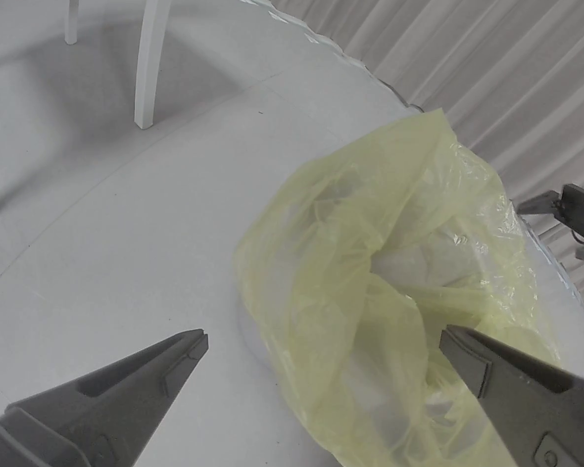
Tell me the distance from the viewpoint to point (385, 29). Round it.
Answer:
0.91 m
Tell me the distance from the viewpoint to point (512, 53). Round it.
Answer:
0.68 m
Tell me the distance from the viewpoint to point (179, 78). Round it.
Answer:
0.51 m
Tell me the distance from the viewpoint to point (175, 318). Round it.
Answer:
0.32 m
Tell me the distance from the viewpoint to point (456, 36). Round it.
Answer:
0.77 m
